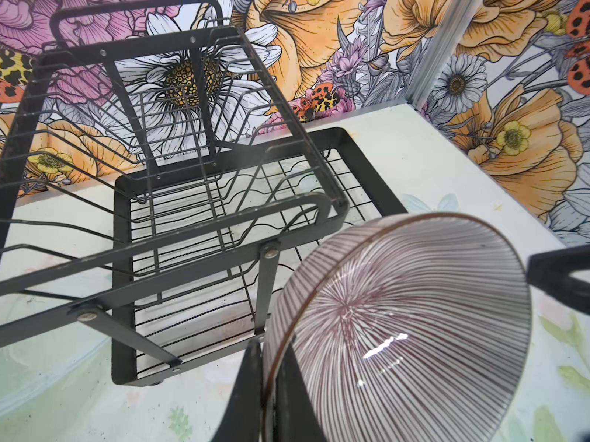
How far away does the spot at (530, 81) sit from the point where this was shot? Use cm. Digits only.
50.6
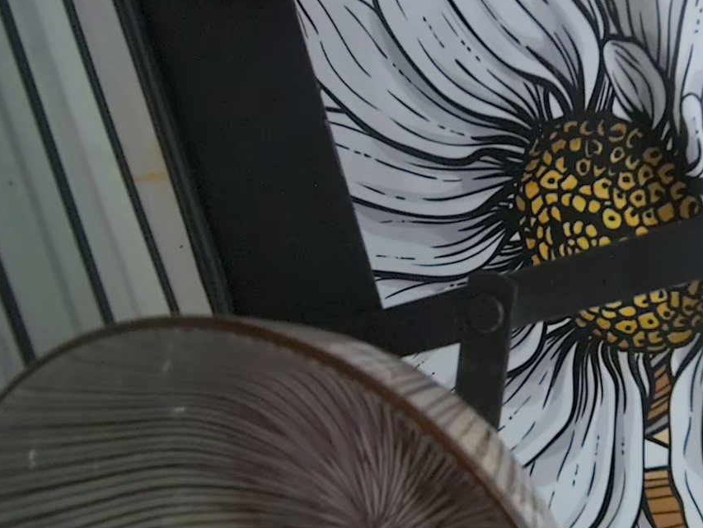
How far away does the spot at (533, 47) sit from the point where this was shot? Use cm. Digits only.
22.6
